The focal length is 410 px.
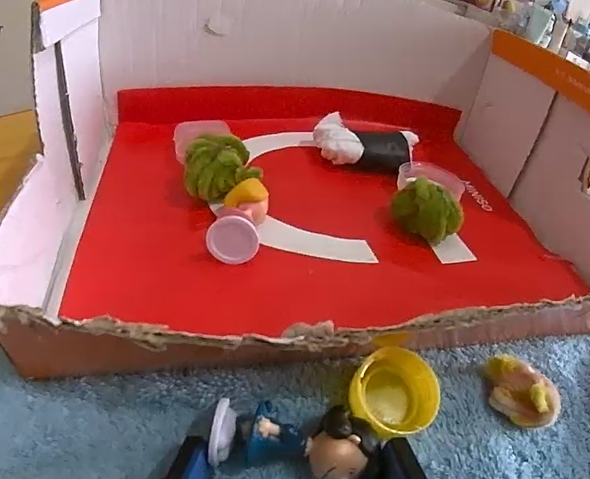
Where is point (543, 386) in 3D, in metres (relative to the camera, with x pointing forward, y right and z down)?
(0.127, 0.095, 0.050)

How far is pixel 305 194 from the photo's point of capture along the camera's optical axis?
22.2 centimetres

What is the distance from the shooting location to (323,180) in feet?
0.777

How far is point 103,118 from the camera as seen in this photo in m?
0.248

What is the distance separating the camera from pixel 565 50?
964 millimetres

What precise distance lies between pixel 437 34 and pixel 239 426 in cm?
28.7

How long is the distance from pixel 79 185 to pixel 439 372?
19.9 cm

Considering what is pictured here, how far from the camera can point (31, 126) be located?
0.295 metres

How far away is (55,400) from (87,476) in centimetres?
3.1

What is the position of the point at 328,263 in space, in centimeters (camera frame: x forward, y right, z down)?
(17.7, 1.4, 1.0)

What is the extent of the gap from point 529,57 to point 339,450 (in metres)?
0.271

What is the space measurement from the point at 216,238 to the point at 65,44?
0.411 ft

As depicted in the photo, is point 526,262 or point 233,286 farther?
point 526,262

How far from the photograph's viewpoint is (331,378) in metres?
0.136

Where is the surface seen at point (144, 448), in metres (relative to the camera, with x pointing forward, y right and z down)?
(0.109, -0.048, 0.062)

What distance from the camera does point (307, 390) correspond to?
0.431ft

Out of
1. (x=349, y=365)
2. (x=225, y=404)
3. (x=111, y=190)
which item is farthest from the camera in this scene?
(x=111, y=190)

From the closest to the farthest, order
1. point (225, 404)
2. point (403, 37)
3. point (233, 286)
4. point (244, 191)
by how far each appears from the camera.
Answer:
point (225, 404)
point (233, 286)
point (244, 191)
point (403, 37)

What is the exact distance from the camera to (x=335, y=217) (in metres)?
0.208

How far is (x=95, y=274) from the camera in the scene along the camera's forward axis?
159mm

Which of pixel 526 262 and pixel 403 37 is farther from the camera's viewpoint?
pixel 403 37

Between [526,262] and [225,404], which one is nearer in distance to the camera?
[225,404]

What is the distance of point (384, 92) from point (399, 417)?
0.797ft
